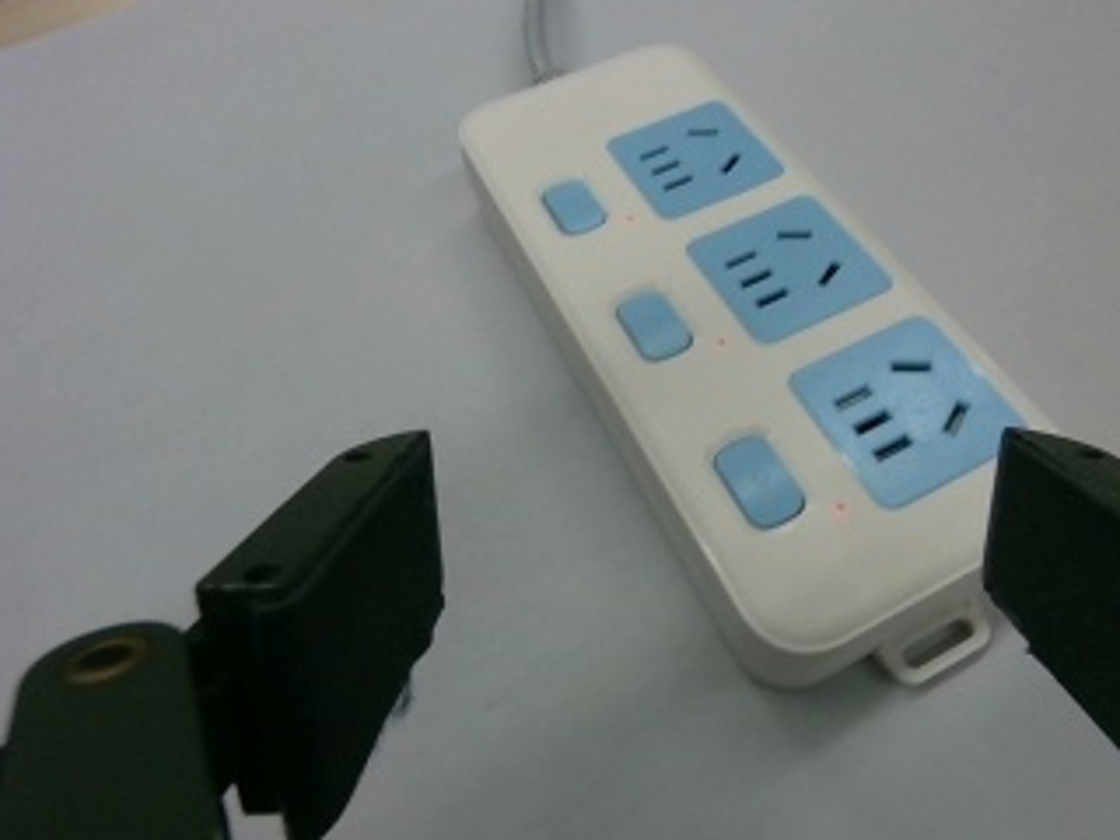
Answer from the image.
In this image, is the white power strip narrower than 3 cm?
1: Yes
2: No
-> 2: No
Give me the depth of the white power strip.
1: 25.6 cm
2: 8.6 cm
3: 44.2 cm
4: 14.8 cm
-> 4: 14.8 cm
